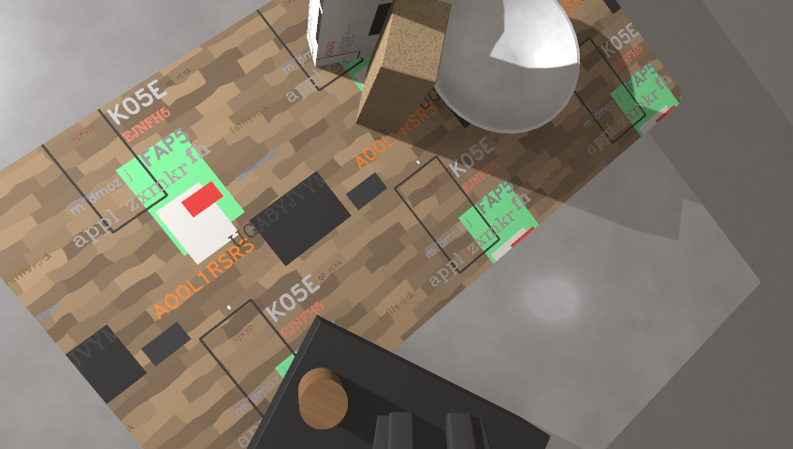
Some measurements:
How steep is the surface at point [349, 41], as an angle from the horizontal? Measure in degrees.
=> 90°
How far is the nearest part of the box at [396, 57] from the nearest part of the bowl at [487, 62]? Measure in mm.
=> 5 mm
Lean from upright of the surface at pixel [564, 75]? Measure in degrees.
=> 32°
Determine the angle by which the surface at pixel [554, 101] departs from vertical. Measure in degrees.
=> 31°
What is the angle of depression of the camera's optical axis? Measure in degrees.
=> 77°
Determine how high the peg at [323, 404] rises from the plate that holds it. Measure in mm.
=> 45 mm
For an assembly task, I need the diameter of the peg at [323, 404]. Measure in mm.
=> 33 mm
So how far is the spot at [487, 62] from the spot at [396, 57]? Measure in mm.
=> 190 mm
